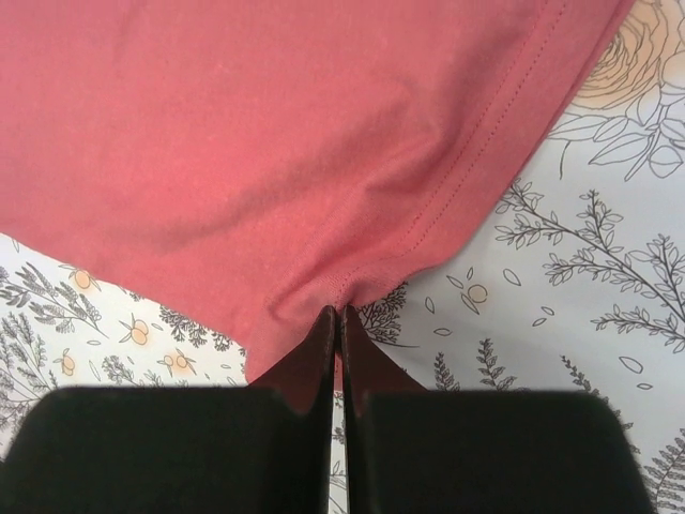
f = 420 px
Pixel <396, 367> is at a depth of 9.1 centimetres.
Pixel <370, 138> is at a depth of 16.2 centimetres.
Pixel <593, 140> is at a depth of 13.9 centimetres.
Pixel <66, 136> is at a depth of 21.6 centimetres.
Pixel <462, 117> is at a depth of 15.0 centimetres.
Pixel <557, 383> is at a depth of 16.0 centimetres.
